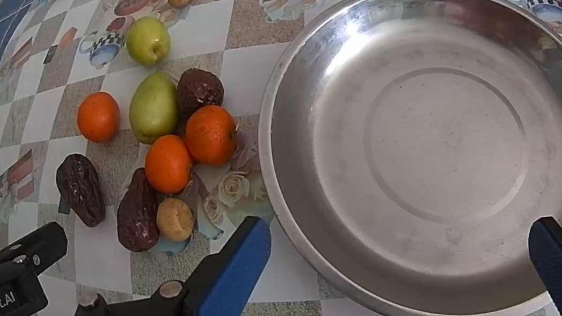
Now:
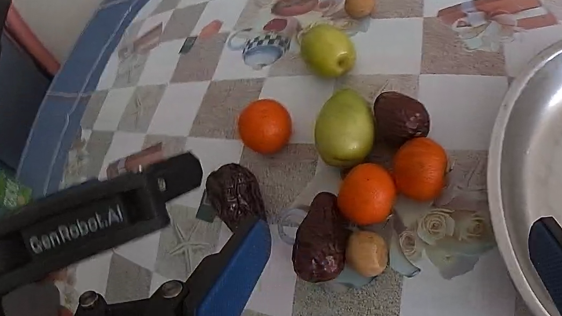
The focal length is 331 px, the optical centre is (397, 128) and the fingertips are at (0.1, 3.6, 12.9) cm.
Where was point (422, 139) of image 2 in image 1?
[208, 107]
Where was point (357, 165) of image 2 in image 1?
[158, 138]
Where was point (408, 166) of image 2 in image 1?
[193, 132]
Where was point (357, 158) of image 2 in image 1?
[160, 132]
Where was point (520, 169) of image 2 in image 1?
[305, 126]
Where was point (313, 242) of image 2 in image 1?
[126, 212]
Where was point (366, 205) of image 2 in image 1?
[161, 172]
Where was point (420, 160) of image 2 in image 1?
[202, 125]
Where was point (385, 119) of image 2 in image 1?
[182, 93]
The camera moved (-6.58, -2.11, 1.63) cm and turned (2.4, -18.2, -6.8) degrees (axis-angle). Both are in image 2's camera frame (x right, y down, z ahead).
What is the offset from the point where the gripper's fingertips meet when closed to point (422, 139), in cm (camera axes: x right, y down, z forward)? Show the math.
Match in image 1: (208, 107)
Lens distortion: too large to triangulate
Estimated depth ≈ 18.5 cm
Right of the camera = (x - centre x) × depth / focal length = (422 - 397) × 18.5 / 331 = 1.4 cm
Down from the camera = (y - centre y) × depth / focal length = (139 - 128) × 18.5 / 331 = 0.6 cm
Offset = (right, down, depth) - fingertips = (1.4, 0.6, 18.5) - (0.1, 3.6, 12.9) = (1.3, -3.0, 5.6) cm
If I closed now, would that point be between the fingertips? no
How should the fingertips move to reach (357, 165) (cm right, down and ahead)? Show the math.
Match in image 1: (158, 138)
Lens distortion: too large to triangulate
Estimated depth ≈ 19.9 cm
Right of the camera = (x - centre x) × depth / focal length = (357 - 397) × 19.9 / 331 = -2.4 cm
Down from the camera = (y - centre y) × depth / focal length = (165 - 128) × 19.9 / 331 = 2.2 cm
Offset = (right, down, depth) - fingertips = (-2.4, 2.2, 19.9) - (0.1, 3.6, 12.9) = (-2.5, -1.4, 7.0) cm
If I closed now, would that point be between the fingertips? no
